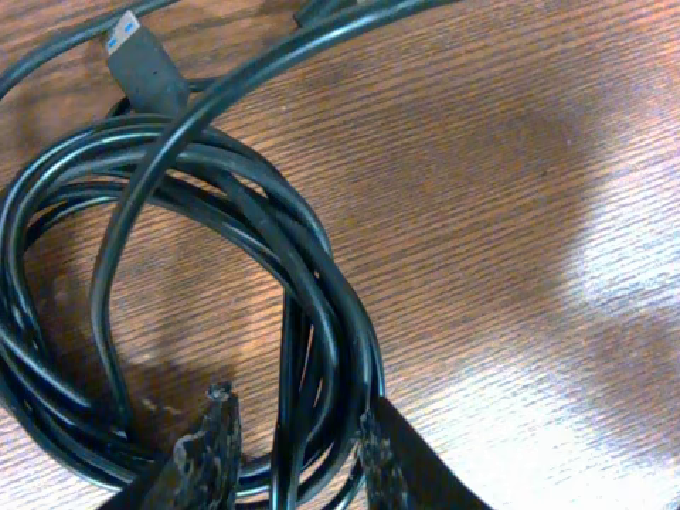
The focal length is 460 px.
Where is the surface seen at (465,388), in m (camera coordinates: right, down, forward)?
(0.039, 0.042, 0.146)

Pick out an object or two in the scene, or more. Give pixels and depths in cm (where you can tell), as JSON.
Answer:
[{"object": "USB plug", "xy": [142, 64], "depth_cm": 11.3}, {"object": "coiled cables", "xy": [342, 306]}, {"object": "wooden worktop", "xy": [567, 142], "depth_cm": 15.3}]

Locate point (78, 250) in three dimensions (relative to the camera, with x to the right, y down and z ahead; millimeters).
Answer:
(-74, -1, 125)

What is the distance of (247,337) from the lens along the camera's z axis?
13.4 cm

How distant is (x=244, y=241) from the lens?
10.9 cm

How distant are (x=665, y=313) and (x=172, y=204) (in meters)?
0.161

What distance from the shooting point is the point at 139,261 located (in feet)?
0.420

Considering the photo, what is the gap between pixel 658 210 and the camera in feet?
0.522

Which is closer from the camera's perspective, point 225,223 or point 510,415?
point 225,223

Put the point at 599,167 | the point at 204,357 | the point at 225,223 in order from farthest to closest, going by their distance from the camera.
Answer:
1. the point at 599,167
2. the point at 204,357
3. the point at 225,223

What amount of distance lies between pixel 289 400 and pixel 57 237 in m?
0.079

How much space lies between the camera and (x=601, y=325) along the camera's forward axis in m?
0.155

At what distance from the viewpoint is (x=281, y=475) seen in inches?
4.16

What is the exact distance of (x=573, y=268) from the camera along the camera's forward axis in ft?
0.503

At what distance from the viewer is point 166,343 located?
129 millimetres

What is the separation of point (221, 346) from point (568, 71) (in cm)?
14.0

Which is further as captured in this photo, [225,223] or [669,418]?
[669,418]

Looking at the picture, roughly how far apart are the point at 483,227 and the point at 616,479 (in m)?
0.096
